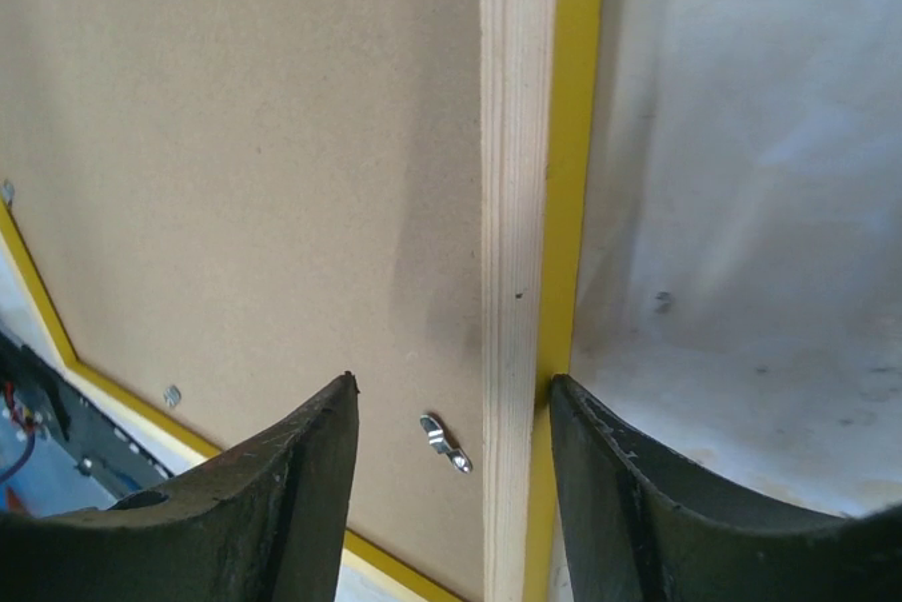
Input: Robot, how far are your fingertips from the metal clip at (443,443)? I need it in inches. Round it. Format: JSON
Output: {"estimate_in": 2}
